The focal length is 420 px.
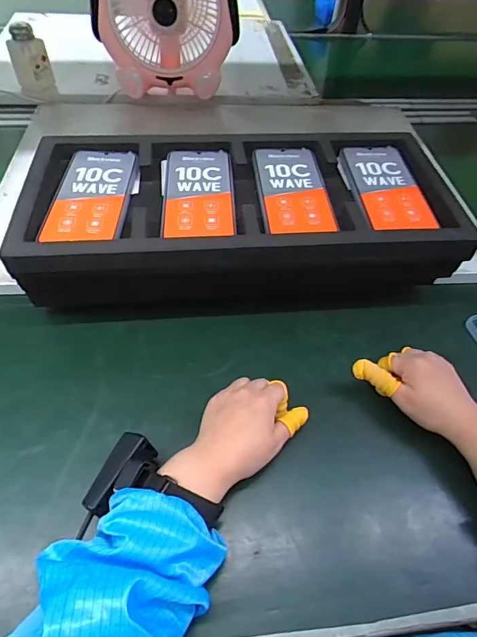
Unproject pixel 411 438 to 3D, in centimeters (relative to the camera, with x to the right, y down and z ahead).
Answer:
(17.5, 12.2, 42.4)

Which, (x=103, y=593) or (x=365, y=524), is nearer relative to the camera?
(x=103, y=593)

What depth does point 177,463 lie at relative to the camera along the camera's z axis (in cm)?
34.7

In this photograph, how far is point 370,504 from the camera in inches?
15.20

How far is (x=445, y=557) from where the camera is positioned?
1.204ft

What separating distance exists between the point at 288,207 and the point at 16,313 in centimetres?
34.2

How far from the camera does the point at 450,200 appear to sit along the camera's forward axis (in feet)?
1.537

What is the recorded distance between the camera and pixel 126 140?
1.723ft

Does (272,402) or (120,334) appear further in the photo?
(120,334)

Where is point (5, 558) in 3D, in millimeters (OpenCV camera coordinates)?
(-195, 201, 350)

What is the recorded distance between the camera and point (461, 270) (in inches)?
21.60

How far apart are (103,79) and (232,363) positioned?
2.320 feet

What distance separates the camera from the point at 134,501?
1.006 feet

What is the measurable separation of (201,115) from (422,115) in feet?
1.433

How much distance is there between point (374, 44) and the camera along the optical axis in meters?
1.844

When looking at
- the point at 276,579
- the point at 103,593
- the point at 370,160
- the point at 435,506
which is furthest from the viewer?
the point at 370,160

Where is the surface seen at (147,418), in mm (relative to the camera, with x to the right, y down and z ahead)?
(-93, 103, 427)

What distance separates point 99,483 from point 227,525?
11.9 cm

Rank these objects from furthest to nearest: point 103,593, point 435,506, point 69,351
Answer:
point 69,351 > point 435,506 > point 103,593

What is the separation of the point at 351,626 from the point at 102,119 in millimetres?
826

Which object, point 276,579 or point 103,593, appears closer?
point 103,593

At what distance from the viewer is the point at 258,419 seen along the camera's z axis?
37.5cm

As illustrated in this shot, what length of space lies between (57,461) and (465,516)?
1.266 ft
